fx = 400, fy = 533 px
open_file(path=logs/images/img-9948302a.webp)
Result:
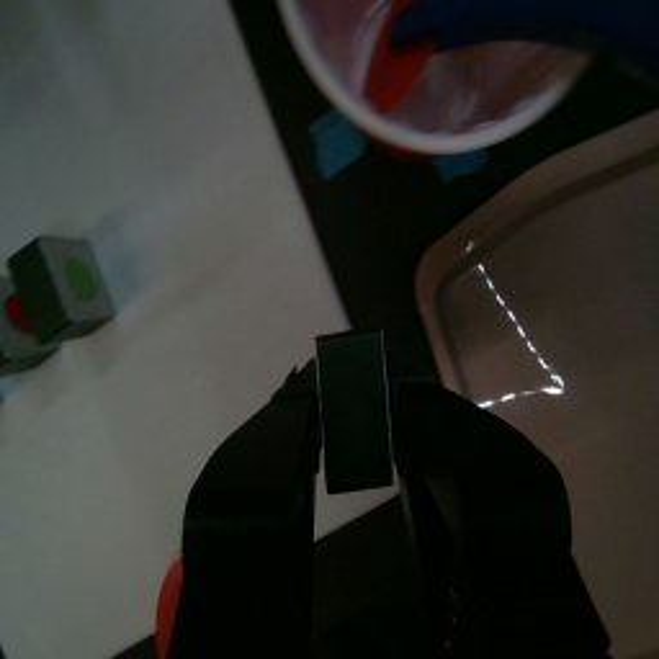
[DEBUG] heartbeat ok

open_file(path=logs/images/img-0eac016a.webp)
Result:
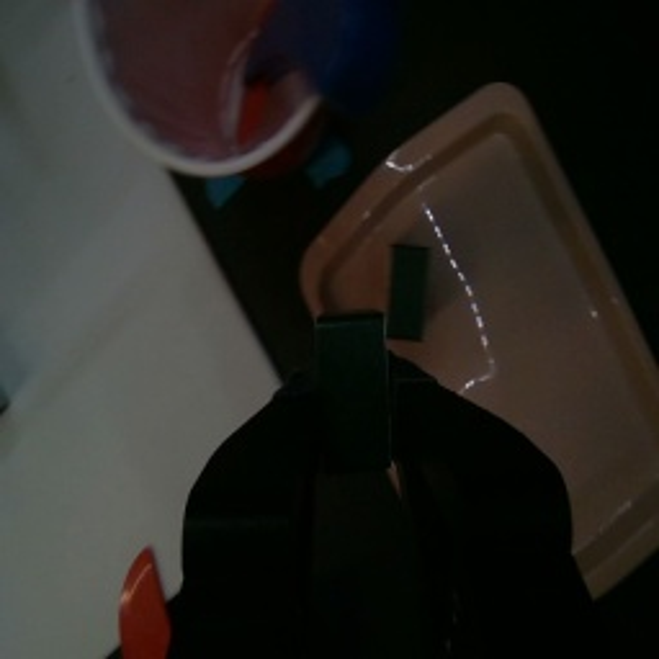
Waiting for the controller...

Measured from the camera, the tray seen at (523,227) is 22.5 centimeters away.
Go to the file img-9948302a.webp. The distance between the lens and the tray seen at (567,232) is 20.1 centimeters.
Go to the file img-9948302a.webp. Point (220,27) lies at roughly 21.2 centimeters from the camera.
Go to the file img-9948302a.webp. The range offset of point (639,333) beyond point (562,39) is 10.1 centimeters.
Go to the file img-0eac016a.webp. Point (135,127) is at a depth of 15.0 centimeters.
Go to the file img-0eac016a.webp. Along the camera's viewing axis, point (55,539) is 26.7 centimeters out.
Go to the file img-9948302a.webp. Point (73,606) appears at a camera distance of 24.7 centimeters.
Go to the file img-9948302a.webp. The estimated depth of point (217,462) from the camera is 8.3 centimeters.
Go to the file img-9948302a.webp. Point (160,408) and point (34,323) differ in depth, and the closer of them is point (34,323).
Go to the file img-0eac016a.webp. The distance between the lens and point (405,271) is 19.8 centimeters.
